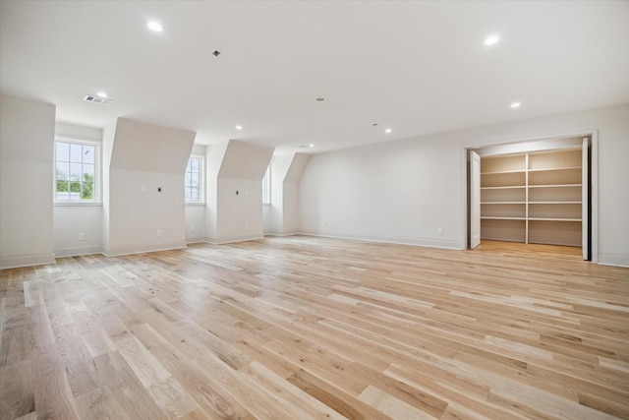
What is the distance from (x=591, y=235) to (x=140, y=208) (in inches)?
328

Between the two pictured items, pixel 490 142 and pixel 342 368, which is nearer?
pixel 342 368

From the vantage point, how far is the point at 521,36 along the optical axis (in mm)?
2539

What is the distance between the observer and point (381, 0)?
6.79ft

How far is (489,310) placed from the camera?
2.52 meters

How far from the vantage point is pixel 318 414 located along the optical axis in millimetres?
1260

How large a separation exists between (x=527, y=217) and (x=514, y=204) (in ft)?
1.81

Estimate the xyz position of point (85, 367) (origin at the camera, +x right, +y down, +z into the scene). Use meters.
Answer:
(-1.38, 0.95, 1.66)

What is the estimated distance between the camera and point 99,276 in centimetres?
374

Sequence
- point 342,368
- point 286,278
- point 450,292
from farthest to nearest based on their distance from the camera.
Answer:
point 286,278 > point 450,292 > point 342,368

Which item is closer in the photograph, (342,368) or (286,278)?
(342,368)

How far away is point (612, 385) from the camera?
148cm

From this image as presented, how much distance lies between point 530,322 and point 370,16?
2848 millimetres

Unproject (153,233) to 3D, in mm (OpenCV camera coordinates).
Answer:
(-3421, 502, 5828)

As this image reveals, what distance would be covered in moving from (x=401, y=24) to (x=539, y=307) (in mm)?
2873

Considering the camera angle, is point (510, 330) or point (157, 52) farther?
point (157, 52)

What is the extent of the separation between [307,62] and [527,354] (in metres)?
3.19

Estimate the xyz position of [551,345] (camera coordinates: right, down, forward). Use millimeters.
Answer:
(1642, 938, 1894)

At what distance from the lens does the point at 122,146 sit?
513cm

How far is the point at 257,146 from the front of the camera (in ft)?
23.3

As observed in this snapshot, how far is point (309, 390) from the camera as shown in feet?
4.66

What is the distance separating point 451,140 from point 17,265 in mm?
8172

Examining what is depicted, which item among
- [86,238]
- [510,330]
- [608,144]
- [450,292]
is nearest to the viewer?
[510,330]
